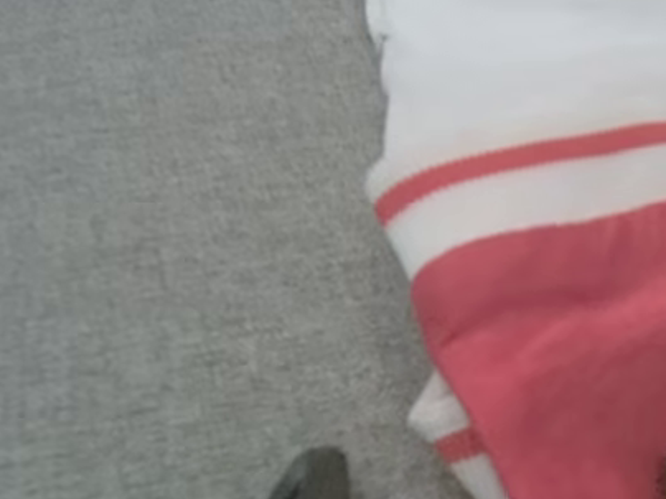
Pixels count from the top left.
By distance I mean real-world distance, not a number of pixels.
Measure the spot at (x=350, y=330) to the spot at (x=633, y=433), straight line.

roughly 0.042 metres

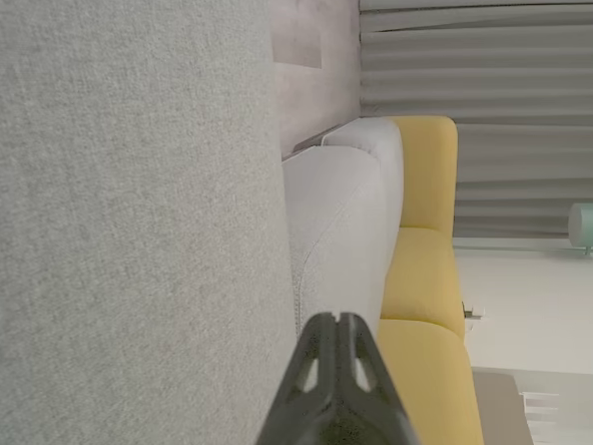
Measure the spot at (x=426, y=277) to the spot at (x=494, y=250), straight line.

roughly 1.570 metres

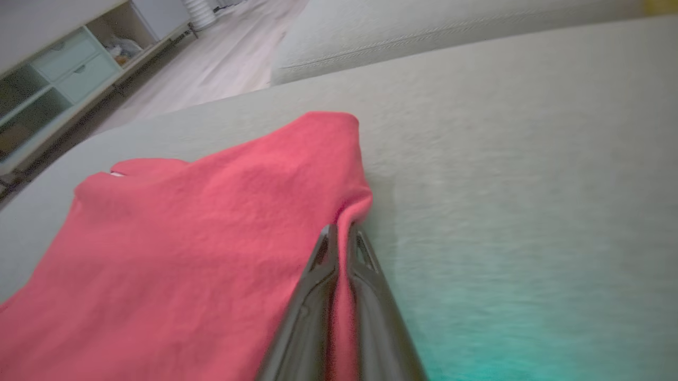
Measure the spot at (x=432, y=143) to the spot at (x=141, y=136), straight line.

roughly 0.340 metres

